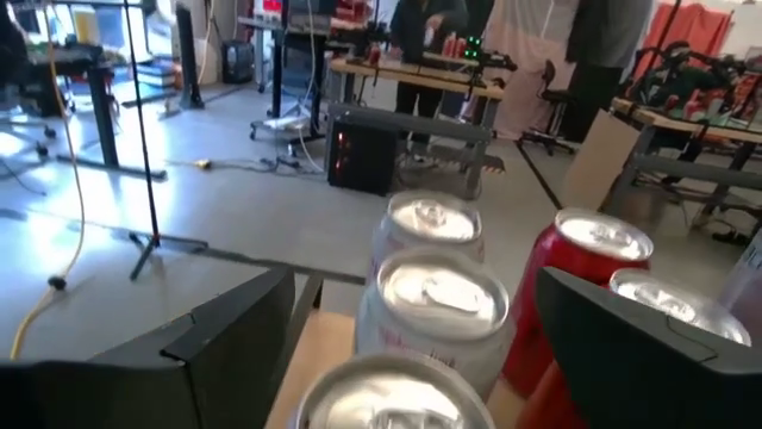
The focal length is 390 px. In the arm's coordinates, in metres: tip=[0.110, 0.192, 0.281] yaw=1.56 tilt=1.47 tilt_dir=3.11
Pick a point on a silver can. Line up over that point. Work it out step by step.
Silver can: at (387, 391)
Going straight down, the gripper lands at: (395, 374)
Offset right in the image ≈ -0.002 m
Offset up in the image ≈ -0.006 m
Image right, in the arm's axes = (cos(yaw), sin(yaw)) = (cos(1.56), sin(1.56)) = (0.011, 1.000)
Image up, in the arm's axes = (-sin(yaw), cos(yaw)) = (-1.000, 0.011)
Move = offset right × image right + offset up × image up = -0.002 × (0.011, 1.000) + (-0.006) × (-1.000, 0.011) = (0.006, -0.002) m
Goal = tip + move = (0.110, 0.192) + (0.006, -0.002) = (0.116, 0.190) m
Length of the move = √(0.006² + (-0.002)²) = 0.006 m
Lined up already (within 0.02 m)? 0.006 < 0.02, so yes
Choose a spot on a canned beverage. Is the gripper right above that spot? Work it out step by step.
Canned beverage: at (432, 314)
Going straight down, the gripper lands at: (395, 374)
Offset right in the image ≈ 0.015 m
Offset up in the image ≈ 0.028 m
Image right, in the arm's axes = (cos(yaw), sin(yaw)) = (cos(1.56), sin(1.56)) = (0.011, 1.000)
Image up, in the arm's axes = (-sin(yaw), cos(yaw)) = (-1.000, 0.011)
Move = offset right × image right + offset up × image up = 0.015 × (0.011, 1.000) + 0.028 × (-1.000, 0.011) = (-0.028, 0.015) m
Goal = tip + move = (0.110, 0.192) + (-0.028, 0.015) = (0.082, 0.207) m
Length of the move = √((-0.028)² + 0.015²) = 0.032 m
Lined up (within 0.02 m)? 0.032 ≥ 0.02, so no
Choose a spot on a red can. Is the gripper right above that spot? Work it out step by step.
Red can: at (591, 244)
Going straight down, the gripper lands at: (395, 374)
Offset right in the image ≈ 0.111 m
Offset up in the image ≈ 0.096 m
Image right, in the arm's axes = (cos(yaw), sin(yaw)) = (cos(1.56), sin(1.56)) = (0.011, 1.000)
Image up, in the arm's axes = (-sin(yaw), cos(yaw)) = (-1.000, 0.011)
Move = offset right × image right + offset up × image up = 0.111 × (0.011, 1.000) + 0.096 × (-1.000, 0.011) = (-0.095, 0.112) m
Goal = tip + move = (0.110, 0.192) + (-0.095, 0.112) = (0.015, 0.304) m
Length of the move = √((-0.095)² + 0.112²) = 0.147 m
Lined up (within 0.02 m)? 0.147 ≥ 0.02, so no
